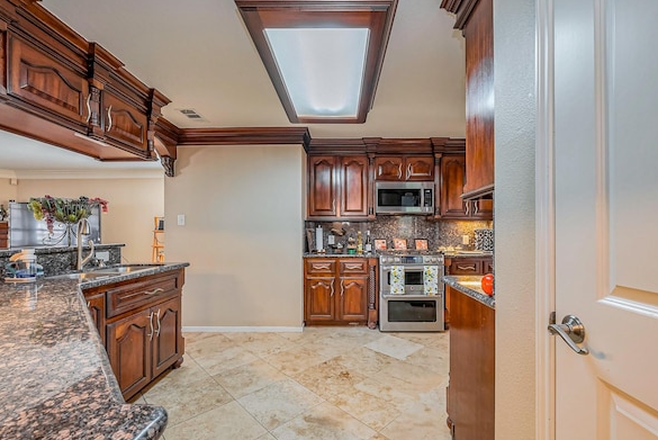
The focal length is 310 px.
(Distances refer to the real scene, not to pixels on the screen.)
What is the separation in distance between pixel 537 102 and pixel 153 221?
21.9 feet

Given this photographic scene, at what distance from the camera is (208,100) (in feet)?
8.96

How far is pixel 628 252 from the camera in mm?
642

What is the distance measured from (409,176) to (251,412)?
122 inches

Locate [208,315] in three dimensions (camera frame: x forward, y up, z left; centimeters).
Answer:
(361, -111, 139)

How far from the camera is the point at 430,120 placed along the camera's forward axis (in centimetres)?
318

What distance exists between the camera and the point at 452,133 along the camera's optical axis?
11.9ft

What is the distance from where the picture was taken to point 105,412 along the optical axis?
1.62 ft

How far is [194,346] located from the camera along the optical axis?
125 inches

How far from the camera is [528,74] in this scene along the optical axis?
0.97 metres

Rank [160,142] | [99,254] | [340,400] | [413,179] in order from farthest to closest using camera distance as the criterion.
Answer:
1. [413,179]
2. [160,142]
3. [99,254]
4. [340,400]

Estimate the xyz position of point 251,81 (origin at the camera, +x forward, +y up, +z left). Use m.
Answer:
(2.35, 1.03, 0.57)

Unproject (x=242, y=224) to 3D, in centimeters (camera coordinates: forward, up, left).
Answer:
(362, -6, 99)

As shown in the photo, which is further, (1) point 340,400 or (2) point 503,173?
(1) point 340,400

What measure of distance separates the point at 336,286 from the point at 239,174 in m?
1.74

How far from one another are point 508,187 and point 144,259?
22.1 ft

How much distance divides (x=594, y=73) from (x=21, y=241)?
5.36m

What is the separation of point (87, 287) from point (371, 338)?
2.57 metres

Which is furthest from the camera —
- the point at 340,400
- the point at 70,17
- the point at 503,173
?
the point at 340,400

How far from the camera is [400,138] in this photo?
12.8ft

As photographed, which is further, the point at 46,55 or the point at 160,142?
the point at 160,142

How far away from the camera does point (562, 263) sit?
2.68 feet

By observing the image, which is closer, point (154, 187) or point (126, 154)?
point (126, 154)
